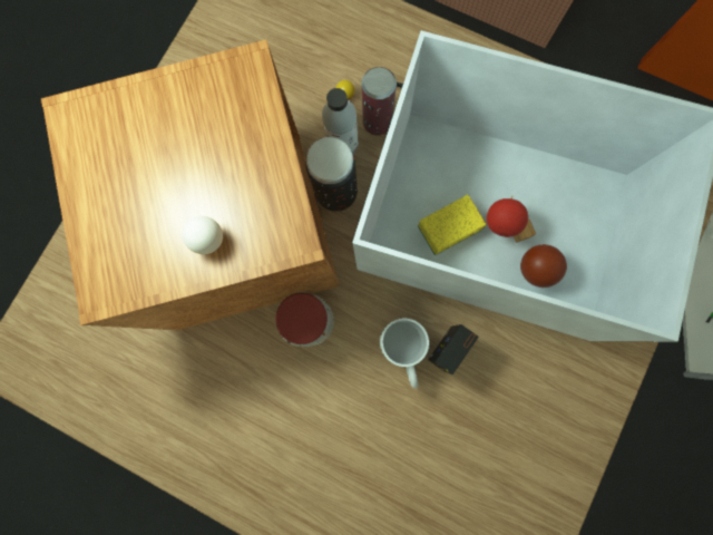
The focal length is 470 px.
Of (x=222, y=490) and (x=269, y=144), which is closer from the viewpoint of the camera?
(x=269, y=144)

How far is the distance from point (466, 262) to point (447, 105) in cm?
26.0

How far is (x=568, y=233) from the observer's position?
31.16 inches

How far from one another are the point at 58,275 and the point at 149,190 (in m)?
0.39

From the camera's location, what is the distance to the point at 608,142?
72.5 cm

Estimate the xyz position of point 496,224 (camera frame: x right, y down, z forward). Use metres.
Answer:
(0.217, -0.067, 0.728)

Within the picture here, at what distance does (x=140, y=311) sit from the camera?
0.54 m

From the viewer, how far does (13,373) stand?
0.78 m

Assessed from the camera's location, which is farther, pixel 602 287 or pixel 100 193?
pixel 602 287

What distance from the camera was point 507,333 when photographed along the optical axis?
0.77 meters

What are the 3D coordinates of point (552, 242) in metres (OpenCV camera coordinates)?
(0.330, -0.042, 0.790)

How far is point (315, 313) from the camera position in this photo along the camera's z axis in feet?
2.26

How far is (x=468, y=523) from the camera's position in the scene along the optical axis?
2.390 feet

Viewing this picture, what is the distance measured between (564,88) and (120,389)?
818mm

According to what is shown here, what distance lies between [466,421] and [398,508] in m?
0.17

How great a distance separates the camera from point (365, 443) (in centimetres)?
75.1

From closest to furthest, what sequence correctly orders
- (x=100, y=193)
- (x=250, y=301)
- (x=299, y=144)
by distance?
(x=100, y=193)
(x=250, y=301)
(x=299, y=144)
